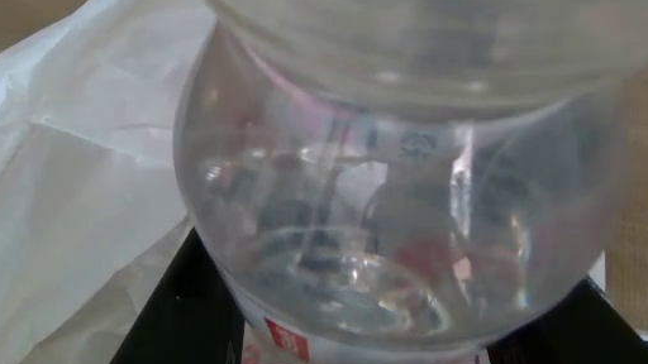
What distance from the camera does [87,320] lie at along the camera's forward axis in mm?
171

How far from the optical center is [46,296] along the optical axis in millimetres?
167

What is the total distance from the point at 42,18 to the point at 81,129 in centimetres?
23.4

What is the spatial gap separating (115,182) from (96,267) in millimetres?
39

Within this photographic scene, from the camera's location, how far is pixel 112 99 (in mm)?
181

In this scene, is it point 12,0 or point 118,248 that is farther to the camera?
point 12,0

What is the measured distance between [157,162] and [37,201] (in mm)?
53

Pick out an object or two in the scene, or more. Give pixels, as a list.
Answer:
- clear bottle (405,219)

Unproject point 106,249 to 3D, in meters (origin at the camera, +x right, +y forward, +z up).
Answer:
(-0.099, 0.183, -0.031)

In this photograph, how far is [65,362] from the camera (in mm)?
162

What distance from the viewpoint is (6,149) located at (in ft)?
0.501

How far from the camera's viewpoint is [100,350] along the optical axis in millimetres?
166

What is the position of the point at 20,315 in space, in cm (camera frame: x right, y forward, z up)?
(-12.3, 16.0, -5.4)

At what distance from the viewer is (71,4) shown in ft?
1.127

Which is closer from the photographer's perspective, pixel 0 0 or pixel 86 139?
pixel 86 139

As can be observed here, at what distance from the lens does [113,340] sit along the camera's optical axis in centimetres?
16.8

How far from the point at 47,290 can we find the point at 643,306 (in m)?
0.258
